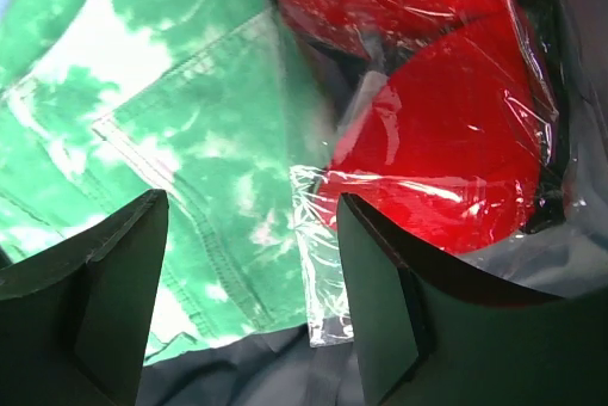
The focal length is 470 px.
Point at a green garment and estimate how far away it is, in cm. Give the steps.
Location: (129, 75)
Endpoints: (10, 7), (291, 214)
Span in the image = √((291 − 10)² + (214 − 7)²) = 349 px
Real span ≈ 18.7 cm
Distance from the camera = focal length × real span ÷ span in the image = 470 × 18.7 ÷ 349 = 25.2 cm
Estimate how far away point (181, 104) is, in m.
0.237
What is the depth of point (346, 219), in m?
0.131
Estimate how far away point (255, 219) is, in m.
0.258
